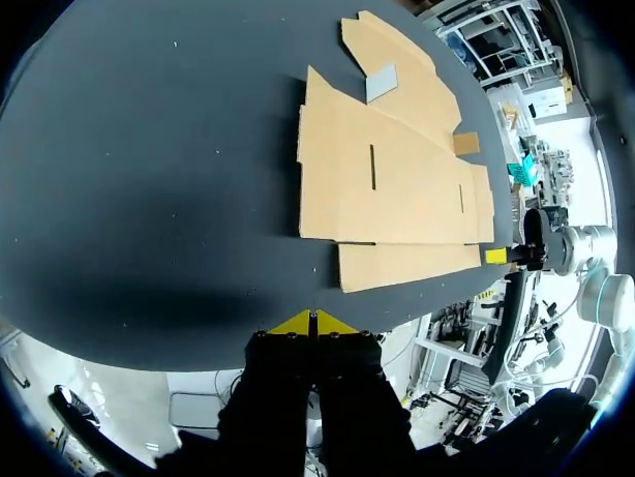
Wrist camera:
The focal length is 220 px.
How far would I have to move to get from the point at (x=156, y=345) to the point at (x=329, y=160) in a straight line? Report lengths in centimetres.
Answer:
About 18.1 cm
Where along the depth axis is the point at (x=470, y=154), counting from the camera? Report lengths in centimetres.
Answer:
About 30.9 cm
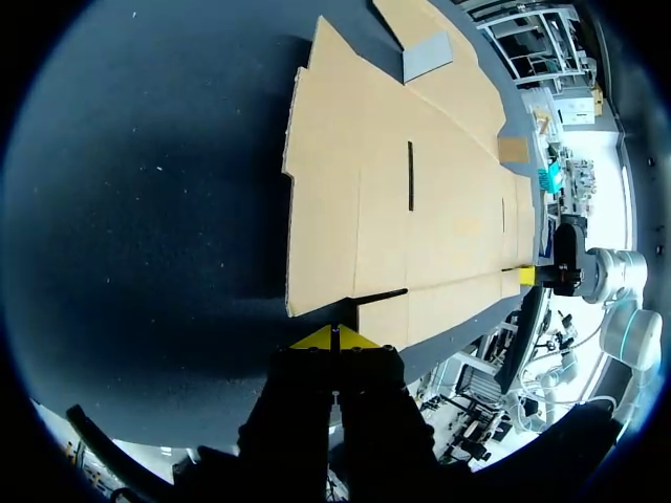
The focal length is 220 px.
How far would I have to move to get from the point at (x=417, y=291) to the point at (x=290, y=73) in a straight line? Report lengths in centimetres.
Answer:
About 13.9 cm
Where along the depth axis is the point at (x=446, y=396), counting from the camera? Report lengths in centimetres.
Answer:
About 132.8 cm
